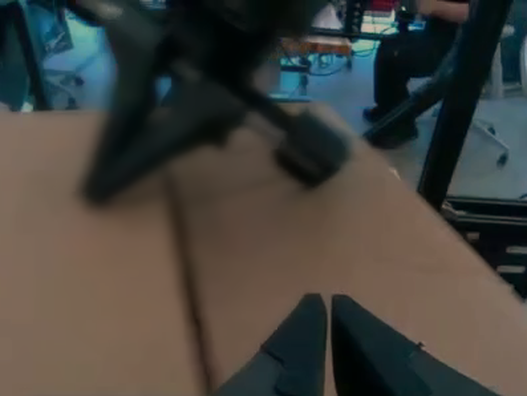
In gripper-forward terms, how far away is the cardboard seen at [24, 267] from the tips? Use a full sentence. The fingertips would draw level with the cardboard seen at [24, 267] after a forward move of 3.1 inches.
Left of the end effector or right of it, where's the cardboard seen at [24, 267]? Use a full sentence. The cardboard seen at [24, 267] is positioned to the gripper's left.
